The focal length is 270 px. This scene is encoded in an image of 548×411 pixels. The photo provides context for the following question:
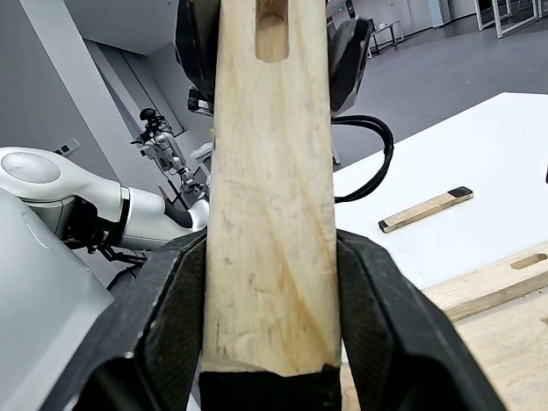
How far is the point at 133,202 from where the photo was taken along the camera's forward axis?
1.058ft

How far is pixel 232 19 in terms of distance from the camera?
10.2 centimetres

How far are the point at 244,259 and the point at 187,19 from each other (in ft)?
0.29

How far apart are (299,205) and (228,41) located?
0.07 m

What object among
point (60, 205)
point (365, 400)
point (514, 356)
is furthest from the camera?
point (60, 205)

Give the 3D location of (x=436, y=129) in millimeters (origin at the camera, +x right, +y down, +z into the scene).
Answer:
(388, -180, 648)

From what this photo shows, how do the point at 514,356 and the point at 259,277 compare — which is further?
the point at 514,356

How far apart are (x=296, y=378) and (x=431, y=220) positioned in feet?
1.32

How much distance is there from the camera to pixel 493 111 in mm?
590

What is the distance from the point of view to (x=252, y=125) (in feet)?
0.29

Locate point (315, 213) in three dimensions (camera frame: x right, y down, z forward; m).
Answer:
(0.013, 0.003, 0.080)

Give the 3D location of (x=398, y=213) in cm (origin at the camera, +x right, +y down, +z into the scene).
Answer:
(20.2, 1.4, 43.3)

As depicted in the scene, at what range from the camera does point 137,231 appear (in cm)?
32.4

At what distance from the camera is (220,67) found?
0.10 metres

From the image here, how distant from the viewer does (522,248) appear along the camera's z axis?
0.955 feet

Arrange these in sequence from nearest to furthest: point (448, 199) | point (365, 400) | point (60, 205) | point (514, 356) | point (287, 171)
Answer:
1. point (365, 400)
2. point (287, 171)
3. point (514, 356)
4. point (60, 205)
5. point (448, 199)

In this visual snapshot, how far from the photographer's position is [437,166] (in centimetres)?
51.3

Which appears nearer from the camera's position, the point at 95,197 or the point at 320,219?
the point at 320,219

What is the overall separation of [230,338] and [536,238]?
37.7cm

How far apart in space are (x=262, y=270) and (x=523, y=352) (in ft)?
0.80

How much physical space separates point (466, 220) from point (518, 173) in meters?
0.12

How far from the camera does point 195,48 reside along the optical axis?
4.03 inches

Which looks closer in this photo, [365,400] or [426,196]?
[365,400]
